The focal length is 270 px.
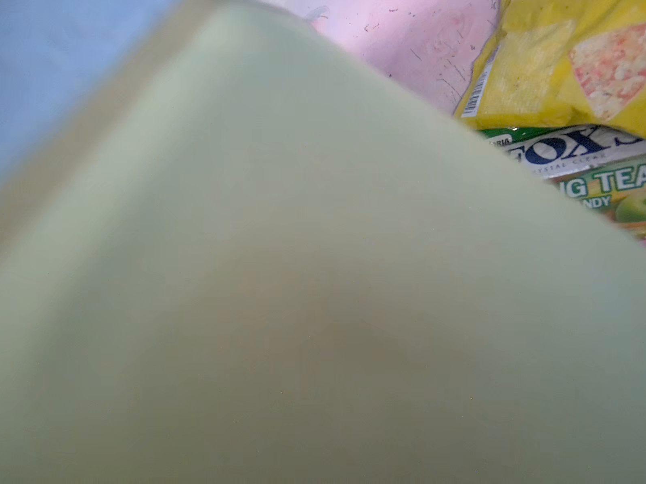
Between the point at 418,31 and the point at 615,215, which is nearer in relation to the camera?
the point at 615,215

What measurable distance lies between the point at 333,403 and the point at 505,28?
235mm

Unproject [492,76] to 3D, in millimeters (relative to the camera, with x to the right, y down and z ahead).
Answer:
(115, -105, 176)

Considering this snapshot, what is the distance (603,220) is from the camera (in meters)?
0.13

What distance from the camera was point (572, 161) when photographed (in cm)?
14.8

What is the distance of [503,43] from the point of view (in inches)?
6.86

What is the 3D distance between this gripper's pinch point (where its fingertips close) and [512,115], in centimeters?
18.6

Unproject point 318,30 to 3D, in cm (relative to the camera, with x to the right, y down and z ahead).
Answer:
(-0.3, -23.3, 33.4)

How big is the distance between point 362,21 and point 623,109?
252 mm

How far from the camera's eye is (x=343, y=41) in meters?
0.31

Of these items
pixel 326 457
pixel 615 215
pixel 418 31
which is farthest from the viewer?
pixel 418 31

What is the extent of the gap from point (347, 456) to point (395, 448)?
2.0 cm

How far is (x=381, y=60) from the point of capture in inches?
10.70

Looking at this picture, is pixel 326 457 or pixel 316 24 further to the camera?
pixel 316 24

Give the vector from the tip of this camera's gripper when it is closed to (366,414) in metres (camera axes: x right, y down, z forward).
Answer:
(0.003, -0.006, -0.014)

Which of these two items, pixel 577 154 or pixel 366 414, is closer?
pixel 366 414

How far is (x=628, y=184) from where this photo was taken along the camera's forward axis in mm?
128

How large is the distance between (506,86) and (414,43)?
117 millimetres

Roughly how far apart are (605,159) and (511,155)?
0.05 m

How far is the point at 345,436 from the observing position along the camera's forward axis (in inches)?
2.77

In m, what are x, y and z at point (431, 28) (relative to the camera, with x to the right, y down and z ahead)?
(0.097, -0.177, 0.240)

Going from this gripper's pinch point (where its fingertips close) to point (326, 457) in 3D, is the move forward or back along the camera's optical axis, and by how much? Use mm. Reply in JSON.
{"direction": "back", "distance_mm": 19}

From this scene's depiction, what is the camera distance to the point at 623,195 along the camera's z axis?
129 mm

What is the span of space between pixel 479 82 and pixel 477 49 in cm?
4.7

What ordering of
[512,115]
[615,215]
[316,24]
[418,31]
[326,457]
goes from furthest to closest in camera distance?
1. [316,24]
2. [418,31]
3. [512,115]
4. [615,215]
5. [326,457]

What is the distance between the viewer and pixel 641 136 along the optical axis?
119 millimetres
